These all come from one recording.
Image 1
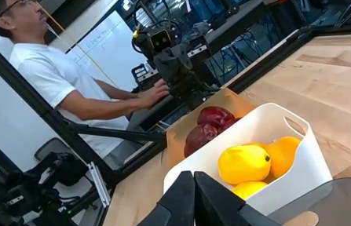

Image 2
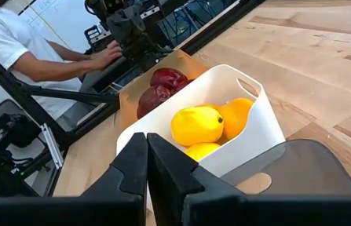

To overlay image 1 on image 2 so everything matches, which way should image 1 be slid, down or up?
up
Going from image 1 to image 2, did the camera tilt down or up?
down
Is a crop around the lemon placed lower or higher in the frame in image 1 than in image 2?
lower
